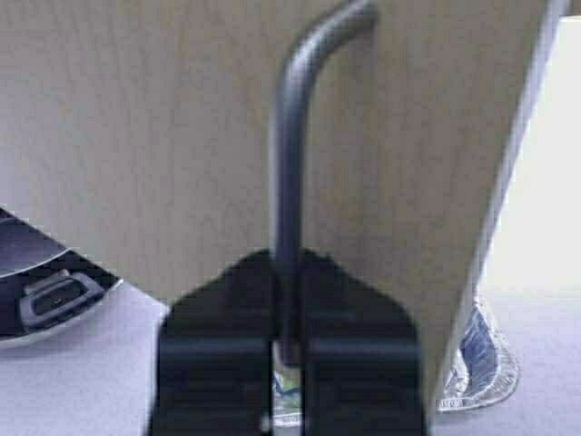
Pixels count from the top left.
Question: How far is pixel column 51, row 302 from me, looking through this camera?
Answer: about 55.0 centimetres

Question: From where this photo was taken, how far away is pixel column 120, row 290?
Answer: about 69.0 centimetres

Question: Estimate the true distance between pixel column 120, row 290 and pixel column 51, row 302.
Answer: about 14.2 centimetres

